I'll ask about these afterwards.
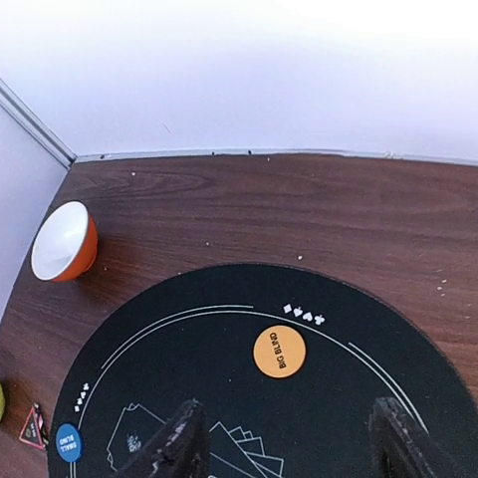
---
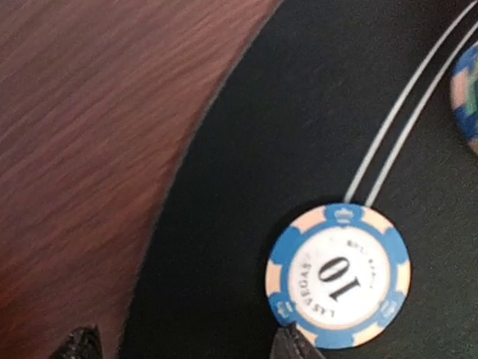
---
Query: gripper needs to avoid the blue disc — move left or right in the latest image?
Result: left
